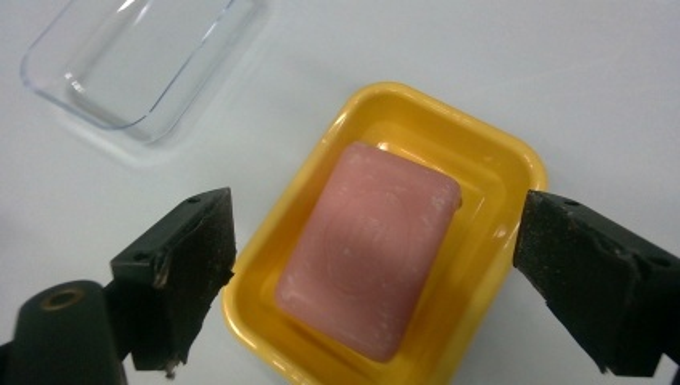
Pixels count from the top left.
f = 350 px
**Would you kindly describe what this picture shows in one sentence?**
A pink bar of soap sits in a yellow rectangular dish on a white surface between two black gripper fingers, with a clear container at the upper left.

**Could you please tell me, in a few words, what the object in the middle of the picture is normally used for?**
Washing hands or the body

**In terms of distance to the camera, which is greater: pixel (53, 61) or the yellow dish at (488, 151)? Answer in a sentence.**
Comparing how far pixel (53, 61) and the yellow dish at (488, 151) are from the camera, the farther is pixel (53, 61).

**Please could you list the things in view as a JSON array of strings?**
["pink bar of soap", "yellow rectangular dish", "clear container", "black gripper fingers", "white surface"]

